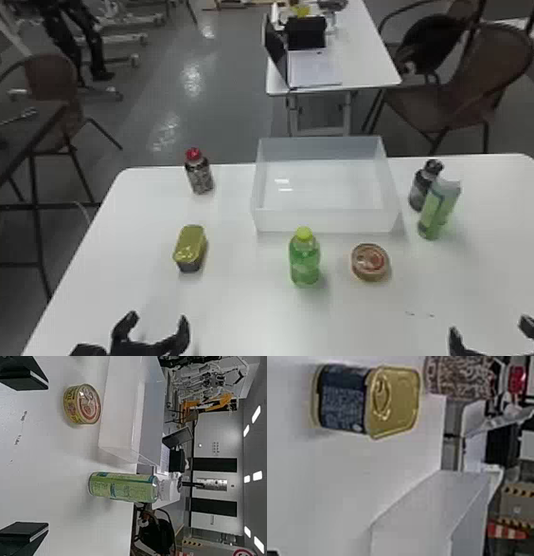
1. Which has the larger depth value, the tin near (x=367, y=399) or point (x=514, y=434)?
Point (x=514, y=434).
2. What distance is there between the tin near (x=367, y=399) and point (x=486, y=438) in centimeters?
131.9 cm.
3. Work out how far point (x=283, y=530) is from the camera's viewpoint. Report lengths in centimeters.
29.3 cm.
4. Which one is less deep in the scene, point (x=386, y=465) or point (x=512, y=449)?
Point (x=386, y=465).
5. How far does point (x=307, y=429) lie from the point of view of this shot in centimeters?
29.6 cm.
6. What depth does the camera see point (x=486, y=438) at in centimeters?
153.9 cm.
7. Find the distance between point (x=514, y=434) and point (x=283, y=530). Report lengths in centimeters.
138.0 cm.
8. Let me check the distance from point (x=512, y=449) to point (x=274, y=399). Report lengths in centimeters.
141.9 cm.
